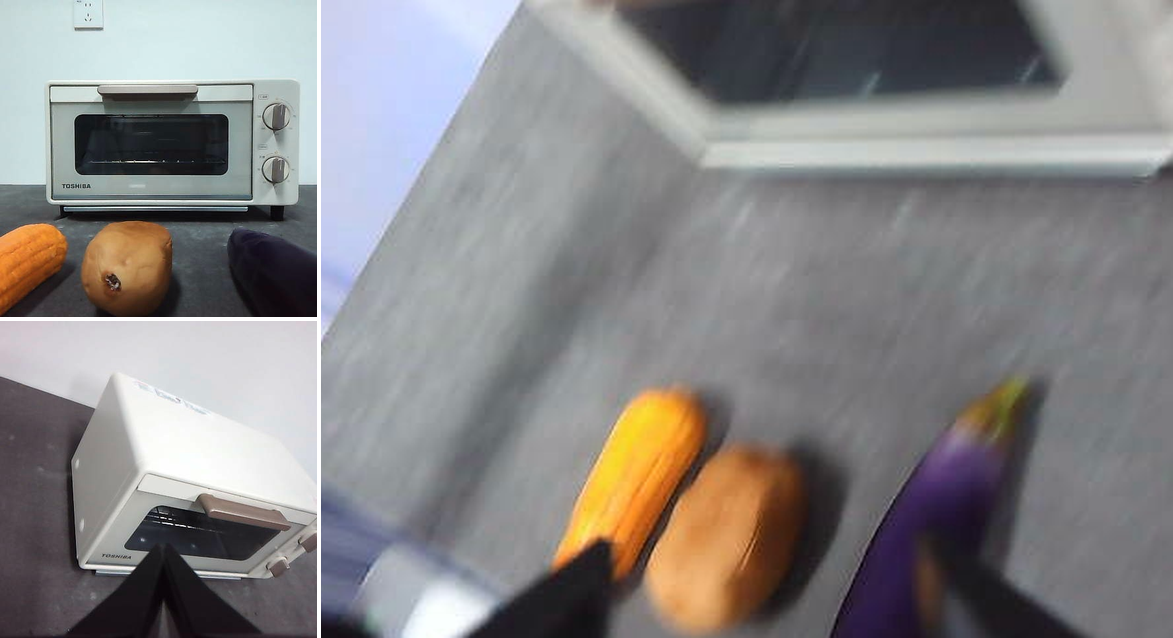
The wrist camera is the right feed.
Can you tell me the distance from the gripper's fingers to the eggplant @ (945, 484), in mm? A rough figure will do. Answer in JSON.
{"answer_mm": 231}

